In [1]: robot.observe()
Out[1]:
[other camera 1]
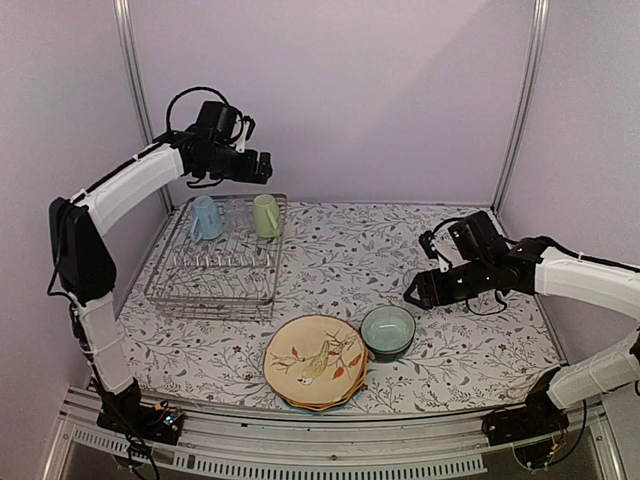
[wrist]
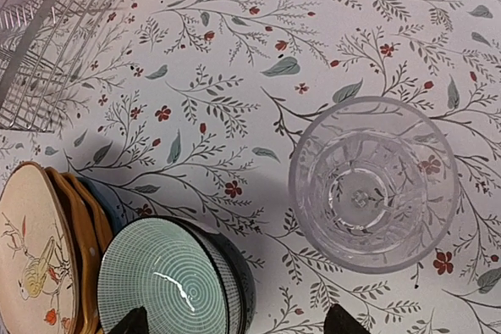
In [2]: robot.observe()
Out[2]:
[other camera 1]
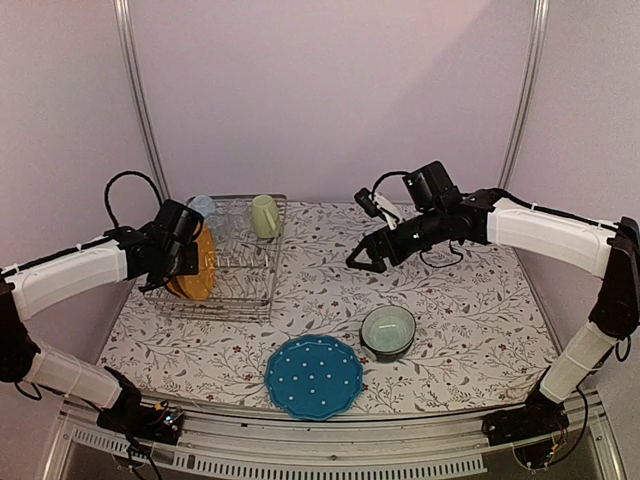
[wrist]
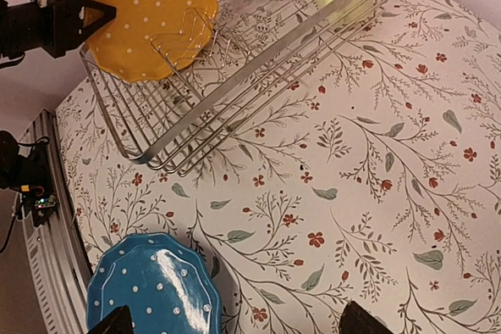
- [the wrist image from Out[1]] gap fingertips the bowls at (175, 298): 4.5 in
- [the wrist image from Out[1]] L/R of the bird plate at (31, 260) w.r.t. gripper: left
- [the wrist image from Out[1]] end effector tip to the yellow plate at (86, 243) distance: 5.8 in
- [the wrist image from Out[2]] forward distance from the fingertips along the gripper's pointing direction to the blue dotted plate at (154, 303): 6.0 in
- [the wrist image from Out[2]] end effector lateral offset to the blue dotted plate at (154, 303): left: 3.6 in
